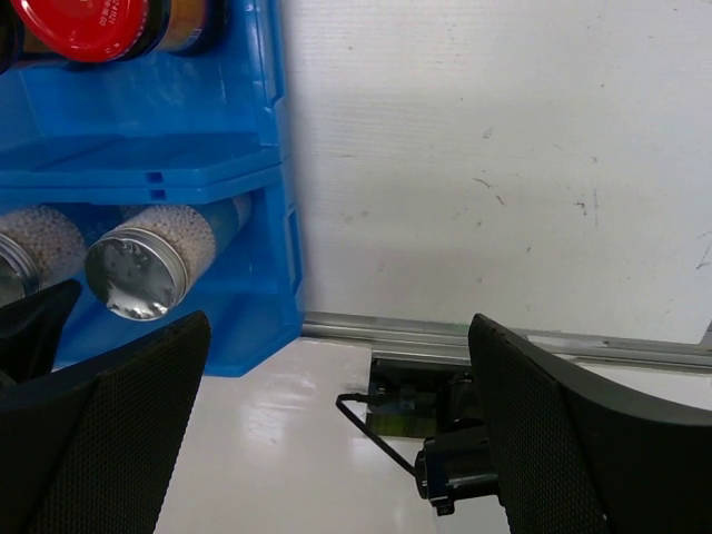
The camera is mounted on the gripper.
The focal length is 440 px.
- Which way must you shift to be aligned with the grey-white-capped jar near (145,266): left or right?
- Left
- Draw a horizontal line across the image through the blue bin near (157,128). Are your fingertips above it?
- No
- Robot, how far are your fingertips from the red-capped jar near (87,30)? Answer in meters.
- Around 0.192 meters
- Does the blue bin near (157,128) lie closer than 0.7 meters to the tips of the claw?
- Yes
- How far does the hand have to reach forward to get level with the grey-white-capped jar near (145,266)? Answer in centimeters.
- Around 7.8 centimeters
